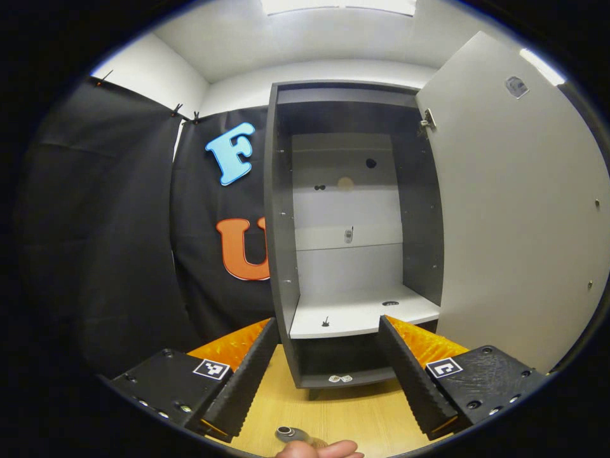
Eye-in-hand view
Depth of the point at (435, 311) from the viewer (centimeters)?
Around 34.9 cm.
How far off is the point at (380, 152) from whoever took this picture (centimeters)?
That's 62.6 cm.
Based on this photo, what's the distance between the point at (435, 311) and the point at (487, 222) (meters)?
Approximately 0.259 m.
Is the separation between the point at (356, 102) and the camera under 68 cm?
Yes.
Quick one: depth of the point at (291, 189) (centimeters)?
About 62.0 cm.
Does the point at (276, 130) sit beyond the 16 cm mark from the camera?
Yes.
